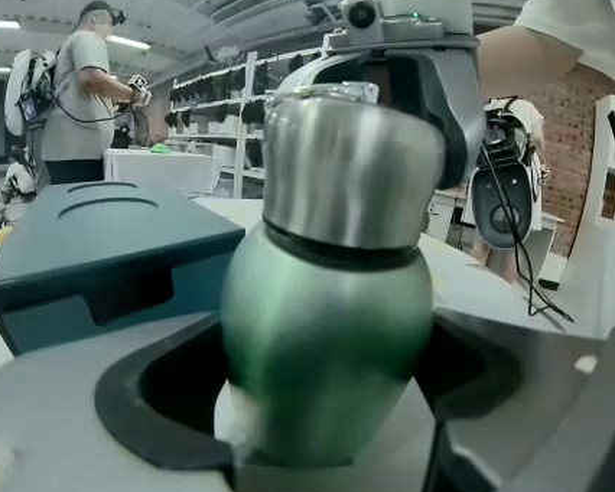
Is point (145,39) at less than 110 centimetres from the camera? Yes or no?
no
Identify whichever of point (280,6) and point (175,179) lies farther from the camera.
point (280,6)
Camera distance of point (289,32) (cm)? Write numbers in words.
two hundred ten centimetres
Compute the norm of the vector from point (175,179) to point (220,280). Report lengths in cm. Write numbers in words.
one hundred twenty-four centimetres
